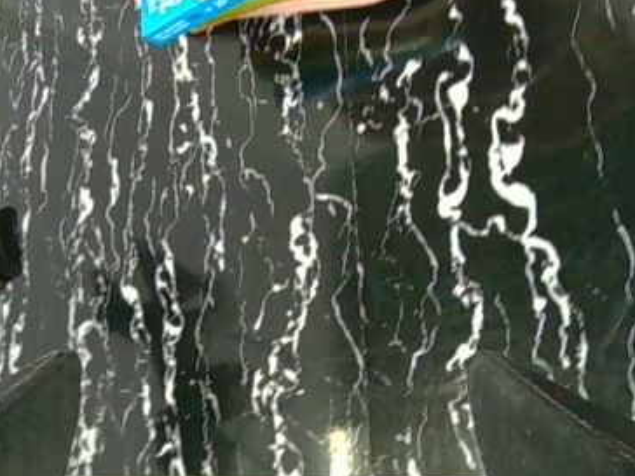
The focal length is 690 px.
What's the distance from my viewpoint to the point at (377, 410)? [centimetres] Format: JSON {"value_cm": 46.8}
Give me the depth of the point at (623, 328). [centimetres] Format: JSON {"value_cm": 38.4}
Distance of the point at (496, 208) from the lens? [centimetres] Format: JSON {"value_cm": 44.6}
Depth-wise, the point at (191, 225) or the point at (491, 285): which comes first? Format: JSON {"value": "point at (491, 285)"}
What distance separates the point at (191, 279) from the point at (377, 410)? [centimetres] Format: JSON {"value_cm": 22.6}
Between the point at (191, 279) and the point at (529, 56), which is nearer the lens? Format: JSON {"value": "point at (529, 56)"}
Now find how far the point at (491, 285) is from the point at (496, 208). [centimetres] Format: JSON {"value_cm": 5.0}
